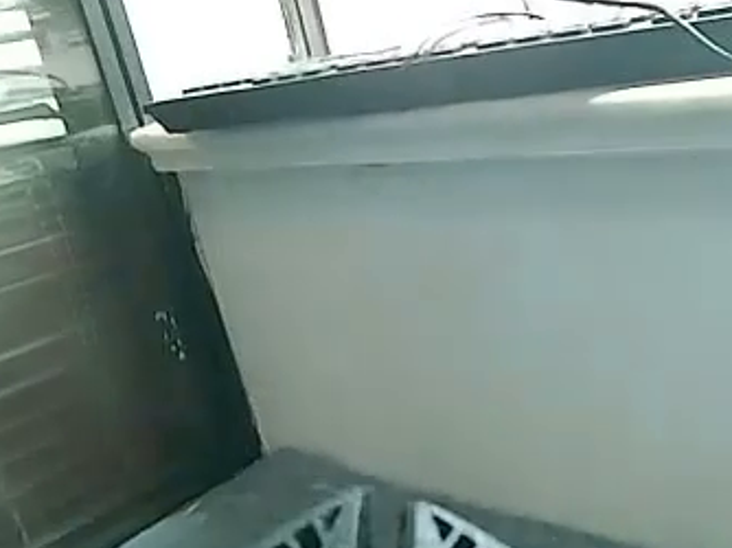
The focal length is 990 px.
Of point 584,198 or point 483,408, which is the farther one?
point 483,408

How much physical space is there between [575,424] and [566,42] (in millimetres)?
229

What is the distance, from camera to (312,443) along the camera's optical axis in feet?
2.537

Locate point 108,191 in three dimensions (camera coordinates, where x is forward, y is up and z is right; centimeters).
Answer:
(81.5, 6.5, -20.5)

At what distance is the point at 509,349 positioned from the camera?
0.574 m

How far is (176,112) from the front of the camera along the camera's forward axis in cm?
62.7

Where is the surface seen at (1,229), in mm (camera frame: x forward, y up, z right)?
(763, 32, -270)

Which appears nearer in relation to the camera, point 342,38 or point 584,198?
point 584,198

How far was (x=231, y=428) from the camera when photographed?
848 mm

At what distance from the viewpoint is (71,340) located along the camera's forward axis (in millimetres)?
790

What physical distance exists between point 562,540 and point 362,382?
0.612 ft

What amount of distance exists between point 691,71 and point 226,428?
55.9 cm

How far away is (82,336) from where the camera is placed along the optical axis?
0.795m

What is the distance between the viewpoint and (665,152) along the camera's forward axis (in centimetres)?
41.6

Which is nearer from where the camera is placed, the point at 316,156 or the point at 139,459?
the point at 316,156

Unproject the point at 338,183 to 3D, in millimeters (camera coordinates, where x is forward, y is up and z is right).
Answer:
(627, 57, -17)

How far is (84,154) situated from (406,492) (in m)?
0.370

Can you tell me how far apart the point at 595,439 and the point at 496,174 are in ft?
0.530

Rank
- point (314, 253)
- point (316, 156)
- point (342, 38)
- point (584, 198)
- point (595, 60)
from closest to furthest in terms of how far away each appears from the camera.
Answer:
point (595, 60)
point (584, 198)
point (316, 156)
point (314, 253)
point (342, 38)

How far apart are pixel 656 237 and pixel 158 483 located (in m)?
0.511

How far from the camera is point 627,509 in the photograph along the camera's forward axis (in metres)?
0.553

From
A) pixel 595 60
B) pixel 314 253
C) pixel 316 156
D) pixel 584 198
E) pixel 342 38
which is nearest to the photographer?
pixel 595 60

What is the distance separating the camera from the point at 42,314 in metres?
0.777
